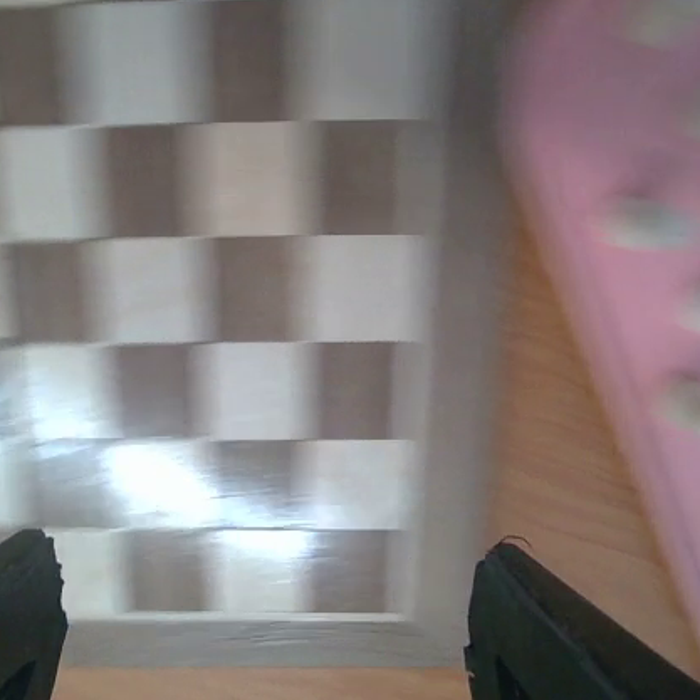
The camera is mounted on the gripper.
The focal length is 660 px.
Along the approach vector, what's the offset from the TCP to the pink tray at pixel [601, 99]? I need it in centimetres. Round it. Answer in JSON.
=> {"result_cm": 13}
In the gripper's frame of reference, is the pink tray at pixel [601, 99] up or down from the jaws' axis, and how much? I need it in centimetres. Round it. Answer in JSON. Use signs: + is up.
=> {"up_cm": 5}
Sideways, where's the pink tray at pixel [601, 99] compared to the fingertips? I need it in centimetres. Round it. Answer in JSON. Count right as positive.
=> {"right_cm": 10}
